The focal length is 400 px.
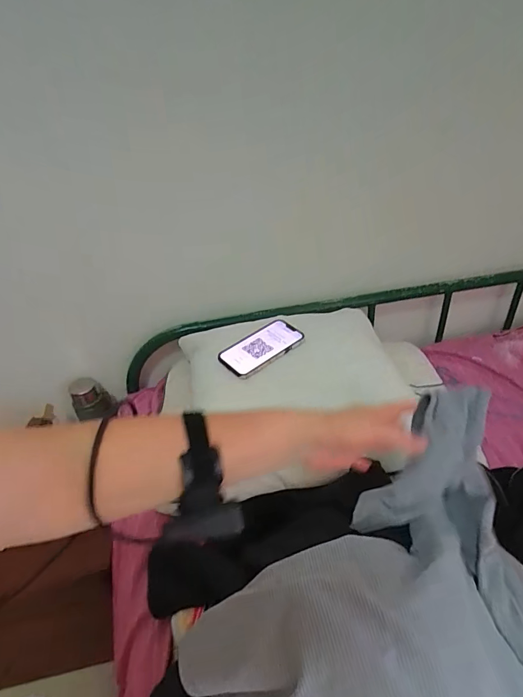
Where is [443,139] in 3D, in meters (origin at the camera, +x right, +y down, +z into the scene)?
(0.276, -0.317, 0.610)

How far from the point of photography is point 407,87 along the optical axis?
0.46 m

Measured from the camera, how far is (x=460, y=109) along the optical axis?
1.862 ft

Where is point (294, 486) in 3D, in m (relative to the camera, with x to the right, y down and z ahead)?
(0.051, 0.212, 0.619)

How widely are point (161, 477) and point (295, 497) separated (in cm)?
31.6

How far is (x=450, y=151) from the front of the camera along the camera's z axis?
647 millimetres

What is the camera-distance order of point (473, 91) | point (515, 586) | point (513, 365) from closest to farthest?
point (515, 586) < point (473, 91) < point (513, 365)

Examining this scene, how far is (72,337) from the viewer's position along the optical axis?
2.848 feet

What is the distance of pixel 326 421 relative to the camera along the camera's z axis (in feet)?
1.27

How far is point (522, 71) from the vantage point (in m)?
0.56

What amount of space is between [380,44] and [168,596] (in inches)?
27.55

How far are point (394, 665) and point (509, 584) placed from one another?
20.9 cm

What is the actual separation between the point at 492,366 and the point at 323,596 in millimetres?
724

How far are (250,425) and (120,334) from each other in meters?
0.60

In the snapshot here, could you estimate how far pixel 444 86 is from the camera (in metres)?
0.51

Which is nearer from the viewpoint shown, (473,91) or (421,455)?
(421,455)

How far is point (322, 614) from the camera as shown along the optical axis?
16.27 inches

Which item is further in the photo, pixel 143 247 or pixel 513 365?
pixel 513 365

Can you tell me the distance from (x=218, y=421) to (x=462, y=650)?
1.038 ft

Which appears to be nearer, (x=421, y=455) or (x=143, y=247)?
(x=421, y=455)

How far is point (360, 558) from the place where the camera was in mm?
451

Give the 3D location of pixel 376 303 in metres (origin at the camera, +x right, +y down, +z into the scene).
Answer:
(0.272, -0.105, 0.949)

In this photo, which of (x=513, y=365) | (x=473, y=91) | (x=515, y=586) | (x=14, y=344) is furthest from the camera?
(x=513, y=365)
